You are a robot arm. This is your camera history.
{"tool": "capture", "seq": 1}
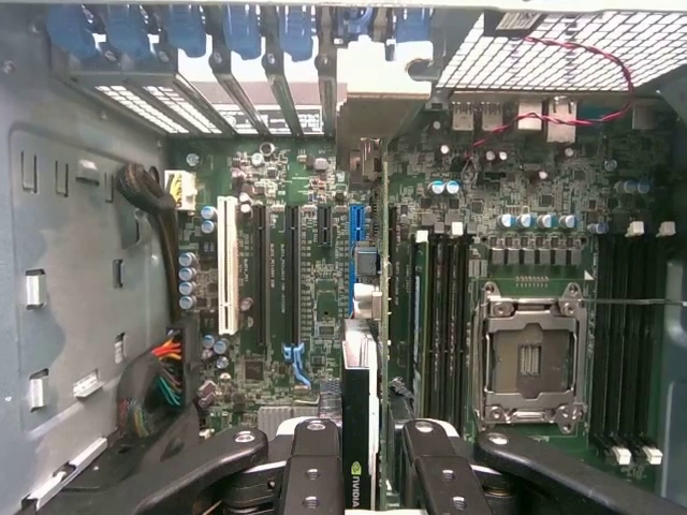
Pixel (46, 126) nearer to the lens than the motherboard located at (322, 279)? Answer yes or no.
Yes.
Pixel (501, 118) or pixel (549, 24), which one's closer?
Pixel (549, 24).
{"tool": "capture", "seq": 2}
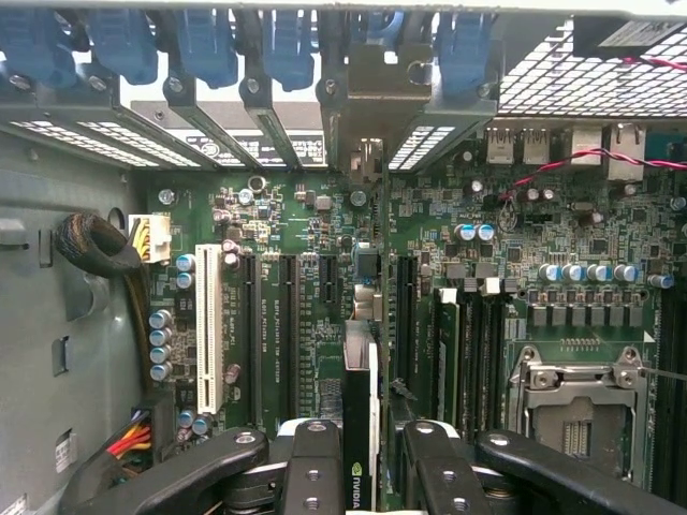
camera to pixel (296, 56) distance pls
4.0 in.
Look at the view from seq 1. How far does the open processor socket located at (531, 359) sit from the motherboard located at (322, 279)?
5.8 in.
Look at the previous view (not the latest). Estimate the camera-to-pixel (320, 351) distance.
10.9 in.
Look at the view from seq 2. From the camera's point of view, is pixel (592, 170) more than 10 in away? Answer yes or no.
No.
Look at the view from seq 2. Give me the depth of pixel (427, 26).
4.0 in.
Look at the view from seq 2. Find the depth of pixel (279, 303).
8.7 in.
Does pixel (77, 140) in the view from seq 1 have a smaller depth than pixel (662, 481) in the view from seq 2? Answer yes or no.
Yes.
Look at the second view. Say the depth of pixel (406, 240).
8.8 in.
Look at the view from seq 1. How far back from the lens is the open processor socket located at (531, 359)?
11.0 in.
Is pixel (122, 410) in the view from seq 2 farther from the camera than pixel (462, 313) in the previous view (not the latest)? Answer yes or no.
No.
